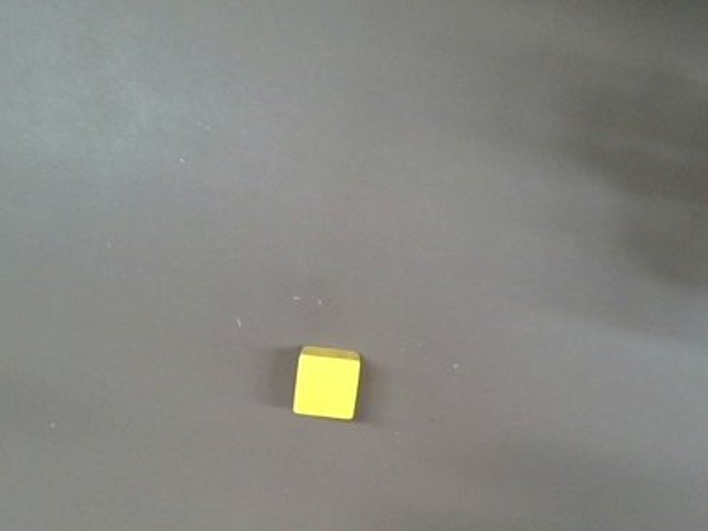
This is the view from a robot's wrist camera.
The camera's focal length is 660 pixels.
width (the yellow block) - 4.8 cm
